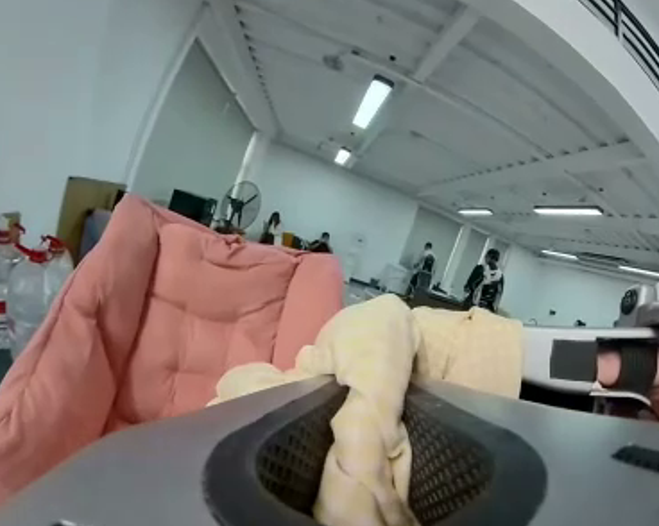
Depth estimate for the pink chair at (151, 331), please.
a: 0.07 meters b: 0.15 meters c: 0.62 meters d: 0.30 meters

c

Distance of pixel (468, 229) relative to the pink chair at (151, 331)?
a: 5.39 meters b: 3.61 meters

a

Tell me how far it is between pixel (133, 322) and pixel (452, 67).
a: 0.58 meters b: 1.65 meters c: 0.97 meters d: 2.78 meters

d

Is pixel (511, 299) farther from the camera than pixel (452, 67), or is it the other way around?
a: pixel (452, 67) b: pixel (511, 299)

b

Identify the one closer to the camera: pixel (468, 229) or pixel (439, 151).
a: pixel (468, 229) b: pixel (439, 151)

b

what is distance of pixel (360, 272) to the camera
a: 13.57 meters b: 8.58 meters c: 21.47 meters d: 5.42 meters

d

